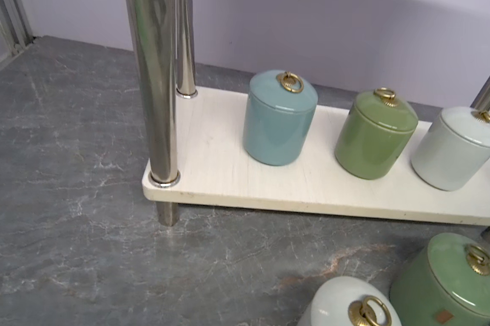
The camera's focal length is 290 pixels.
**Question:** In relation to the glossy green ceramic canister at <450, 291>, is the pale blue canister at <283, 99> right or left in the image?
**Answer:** left

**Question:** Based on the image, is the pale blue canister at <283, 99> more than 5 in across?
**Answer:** no

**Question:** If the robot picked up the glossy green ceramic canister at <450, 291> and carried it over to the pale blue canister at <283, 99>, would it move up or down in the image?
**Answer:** up

